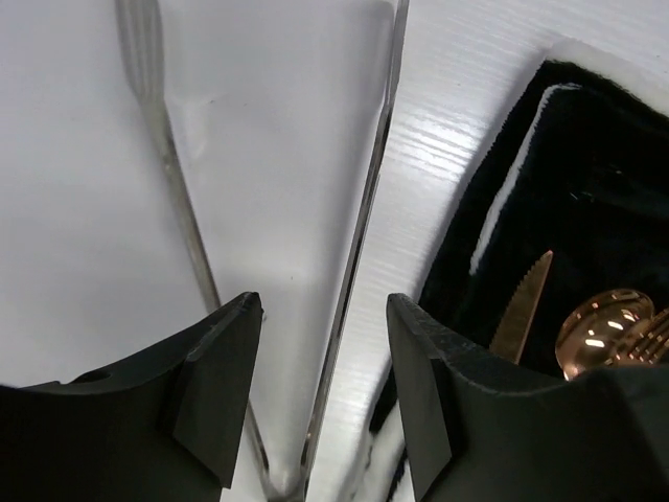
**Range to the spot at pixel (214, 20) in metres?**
0.196 m

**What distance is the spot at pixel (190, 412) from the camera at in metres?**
0.081 m

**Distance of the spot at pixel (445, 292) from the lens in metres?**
0.205 m

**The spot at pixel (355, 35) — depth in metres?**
0.199 m

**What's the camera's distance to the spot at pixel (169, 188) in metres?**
0.203 m

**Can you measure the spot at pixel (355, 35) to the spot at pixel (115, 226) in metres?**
0.153 m

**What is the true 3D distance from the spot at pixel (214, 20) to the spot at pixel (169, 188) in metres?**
0.084 m

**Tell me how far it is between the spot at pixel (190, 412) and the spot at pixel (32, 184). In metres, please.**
0.184 m

